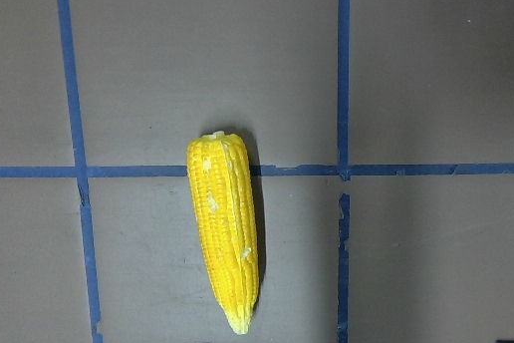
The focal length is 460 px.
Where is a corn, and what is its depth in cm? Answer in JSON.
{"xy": [218, 175], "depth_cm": 37.2}
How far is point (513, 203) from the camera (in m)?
0.436
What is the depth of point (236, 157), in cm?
37.8
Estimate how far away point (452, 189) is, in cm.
43.1
